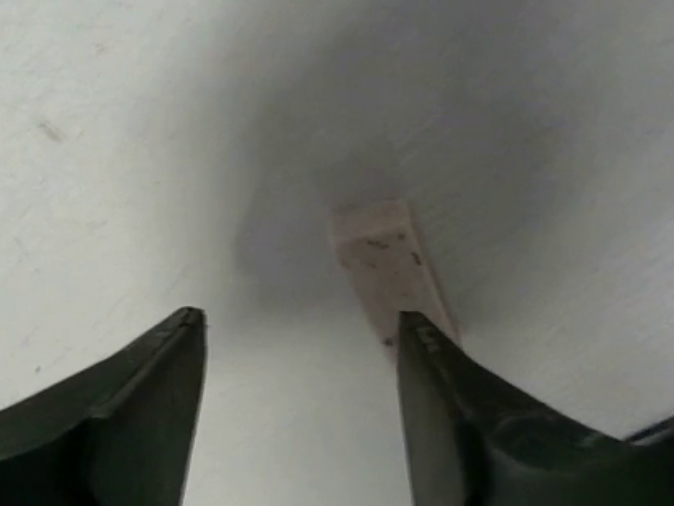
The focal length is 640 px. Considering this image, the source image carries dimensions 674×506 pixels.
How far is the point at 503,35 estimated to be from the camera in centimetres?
13.0

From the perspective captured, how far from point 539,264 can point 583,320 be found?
0.088 ft

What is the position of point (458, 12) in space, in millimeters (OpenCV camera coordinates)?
(24, -47, 127)

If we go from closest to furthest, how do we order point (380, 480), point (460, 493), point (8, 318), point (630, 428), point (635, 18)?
point (460, 493) < point (635, 18) < point (8, 318) < point (630, 428) < point (380, 480)

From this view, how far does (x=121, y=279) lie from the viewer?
0.580 feet

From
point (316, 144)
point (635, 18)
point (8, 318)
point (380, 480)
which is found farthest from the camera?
point (380, 480)

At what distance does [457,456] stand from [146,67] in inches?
4.01

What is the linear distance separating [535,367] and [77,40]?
154 millimetres

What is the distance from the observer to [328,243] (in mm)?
167

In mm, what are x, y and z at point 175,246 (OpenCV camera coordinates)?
(-42, -2, 168)

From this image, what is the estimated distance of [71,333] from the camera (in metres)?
0.19

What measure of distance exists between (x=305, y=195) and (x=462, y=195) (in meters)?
0.04

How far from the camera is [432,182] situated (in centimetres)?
15.4

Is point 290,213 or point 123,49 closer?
point 123,49

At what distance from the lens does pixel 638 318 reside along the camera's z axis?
18.3 centimetres

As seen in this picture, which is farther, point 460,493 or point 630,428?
point 630,428

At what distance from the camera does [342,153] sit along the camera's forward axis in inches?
5.86

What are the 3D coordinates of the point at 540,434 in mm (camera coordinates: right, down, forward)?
(24, 22, 77)

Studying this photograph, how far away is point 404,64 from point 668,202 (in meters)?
0.07

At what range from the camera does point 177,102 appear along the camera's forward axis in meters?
0.14

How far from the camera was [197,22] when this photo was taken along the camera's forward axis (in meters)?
0.13

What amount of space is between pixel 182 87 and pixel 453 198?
68 millimetres
